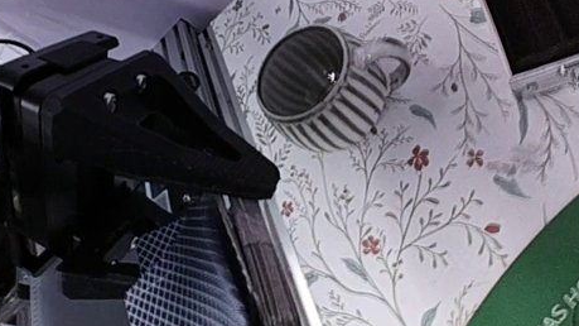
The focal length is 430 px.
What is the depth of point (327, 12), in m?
0.442
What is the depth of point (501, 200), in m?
0.261
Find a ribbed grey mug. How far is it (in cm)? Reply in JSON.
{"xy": [328, 102], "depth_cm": 30.3}
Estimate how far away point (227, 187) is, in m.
0.141
